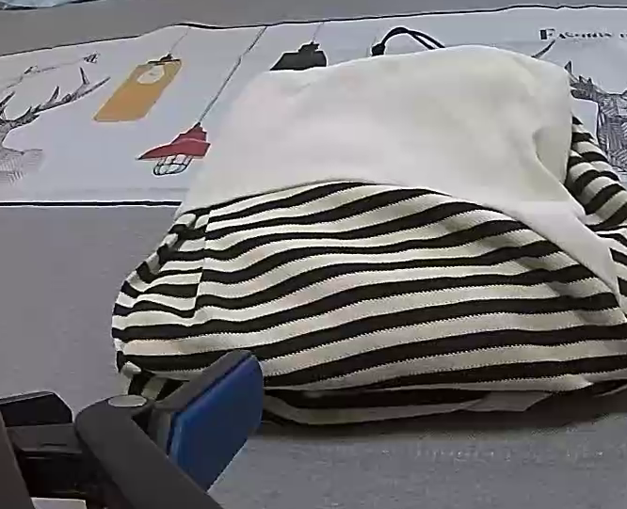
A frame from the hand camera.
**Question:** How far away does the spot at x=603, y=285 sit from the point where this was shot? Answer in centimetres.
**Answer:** Somewhere near 30.6 centimetres.

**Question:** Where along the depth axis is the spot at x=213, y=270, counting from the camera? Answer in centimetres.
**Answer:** Close to 36.9 centimetres.

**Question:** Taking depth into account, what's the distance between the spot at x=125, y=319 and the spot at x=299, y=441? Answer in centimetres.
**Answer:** 11.4 centimetres

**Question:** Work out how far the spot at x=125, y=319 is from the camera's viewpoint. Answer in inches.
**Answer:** It's roughly 14.9 inches from the lens.

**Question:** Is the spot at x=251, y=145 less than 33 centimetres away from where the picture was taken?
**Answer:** No.

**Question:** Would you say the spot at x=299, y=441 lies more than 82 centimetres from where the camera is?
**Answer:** No.

